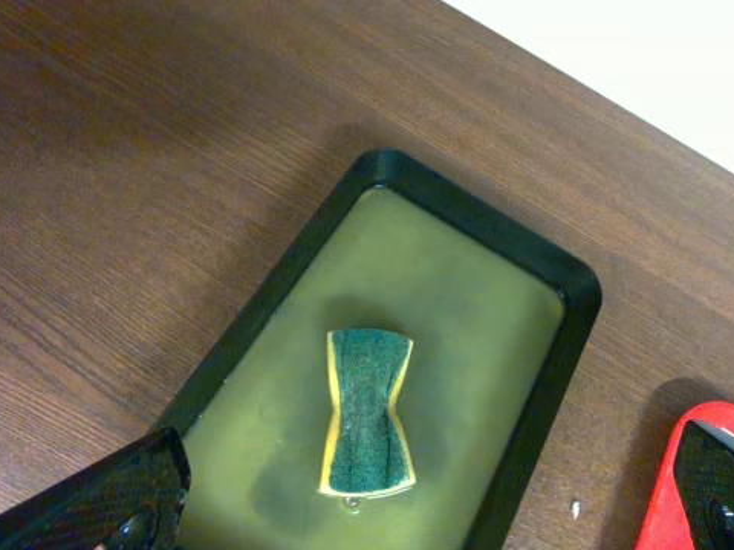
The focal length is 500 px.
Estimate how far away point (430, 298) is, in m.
0.35
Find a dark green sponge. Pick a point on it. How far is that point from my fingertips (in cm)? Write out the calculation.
Where the fingertips would meet: at (430, 452), depth: about 9.5 cm
Dark green sponge: at (367, 468), depth: about 27.3 cm
Ahead = object depth - fingertip depth = 27.3 - 9.5 = 17.8 cm
Right of the fingertips: about -3.6 cm
Down from the fingertips: about 7.2 cm
Distance = sqrt(ahead^2 + right^2 + down^2) = sqrt(17.8^2 + (-3.6)^2 + 7.2^2) = 19.5 cm
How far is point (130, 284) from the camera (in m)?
0.31
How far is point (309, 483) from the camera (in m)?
0.29
